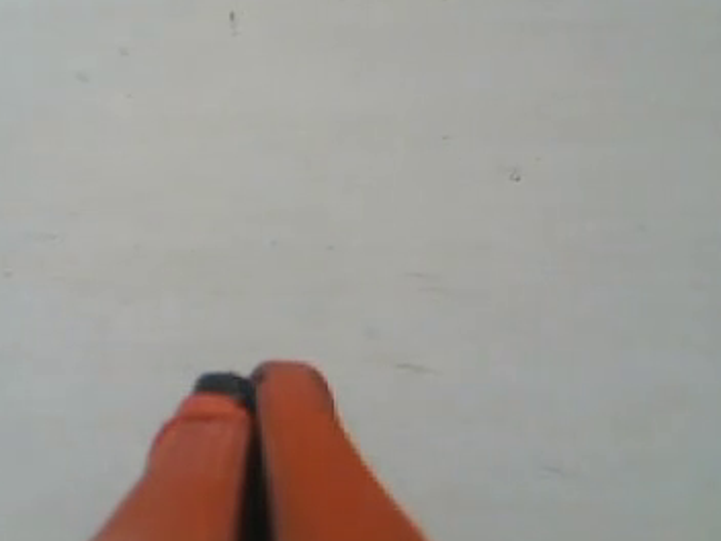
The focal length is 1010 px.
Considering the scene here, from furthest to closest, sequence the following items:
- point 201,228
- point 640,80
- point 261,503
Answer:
point 640,80 → point 201,228 → point 261,503

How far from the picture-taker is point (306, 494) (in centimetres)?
9.0

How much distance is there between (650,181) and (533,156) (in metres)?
0.043

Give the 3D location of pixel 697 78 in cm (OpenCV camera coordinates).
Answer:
(13.8, -7.9, 42.8)

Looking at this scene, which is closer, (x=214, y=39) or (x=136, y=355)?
(x=136, y=355)

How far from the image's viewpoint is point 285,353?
1.093ft

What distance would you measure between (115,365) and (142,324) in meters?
0.019

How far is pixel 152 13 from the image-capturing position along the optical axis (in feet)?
1.644

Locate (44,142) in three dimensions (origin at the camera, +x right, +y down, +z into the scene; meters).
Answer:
(-0.137, -0.055, 0.426)

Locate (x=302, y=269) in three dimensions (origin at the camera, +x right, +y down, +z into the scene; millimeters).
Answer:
(-21, 0, 361)

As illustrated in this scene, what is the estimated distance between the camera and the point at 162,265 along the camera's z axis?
0.366 metres

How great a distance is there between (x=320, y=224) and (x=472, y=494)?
0.123m

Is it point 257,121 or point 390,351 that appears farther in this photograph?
point 257,121

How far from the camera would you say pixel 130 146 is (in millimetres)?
421

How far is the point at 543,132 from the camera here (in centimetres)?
41.0

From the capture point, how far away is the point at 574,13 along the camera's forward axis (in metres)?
0.473

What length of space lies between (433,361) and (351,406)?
31 mm

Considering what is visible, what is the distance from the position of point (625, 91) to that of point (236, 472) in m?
0.366

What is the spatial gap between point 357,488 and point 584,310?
0.852 ft

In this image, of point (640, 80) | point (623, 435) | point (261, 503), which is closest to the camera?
point (261, 503)

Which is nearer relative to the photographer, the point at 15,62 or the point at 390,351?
the point at 390,351

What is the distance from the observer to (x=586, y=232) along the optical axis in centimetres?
36.8

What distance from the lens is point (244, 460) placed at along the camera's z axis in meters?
0.096
